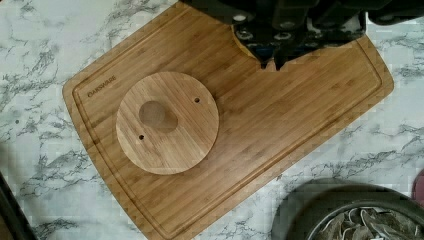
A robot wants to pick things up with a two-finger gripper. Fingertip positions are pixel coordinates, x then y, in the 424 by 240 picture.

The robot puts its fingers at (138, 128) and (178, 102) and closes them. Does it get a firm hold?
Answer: Yes

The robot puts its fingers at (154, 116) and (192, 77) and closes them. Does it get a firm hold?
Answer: No

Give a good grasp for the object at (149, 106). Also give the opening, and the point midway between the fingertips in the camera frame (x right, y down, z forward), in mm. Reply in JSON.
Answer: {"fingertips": [[149, 136], [168, 98]], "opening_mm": 52, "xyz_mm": [-70, 0, 377]}

